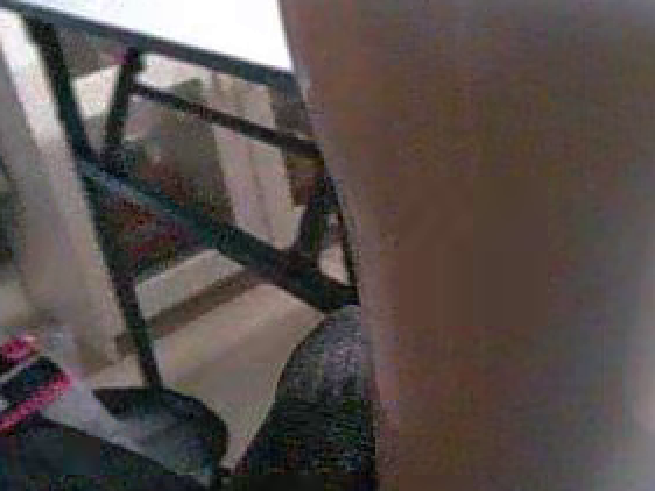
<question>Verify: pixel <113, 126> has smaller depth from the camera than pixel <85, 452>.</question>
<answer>No.</answer>
